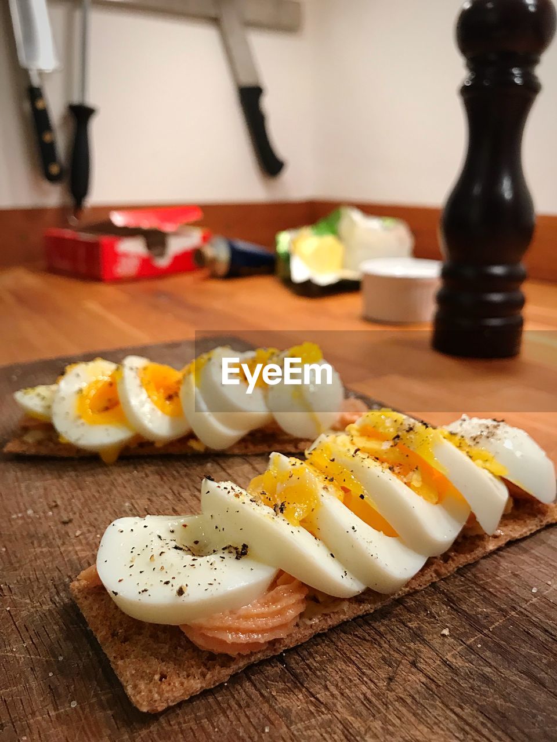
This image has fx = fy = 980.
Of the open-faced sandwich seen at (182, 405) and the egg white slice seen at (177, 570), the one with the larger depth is the open-faced sandwich.
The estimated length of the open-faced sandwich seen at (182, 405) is 11.7 cm.
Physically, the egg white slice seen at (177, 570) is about 4.6 cm in length.
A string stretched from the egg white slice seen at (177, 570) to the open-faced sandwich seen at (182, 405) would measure 8.9 cm.
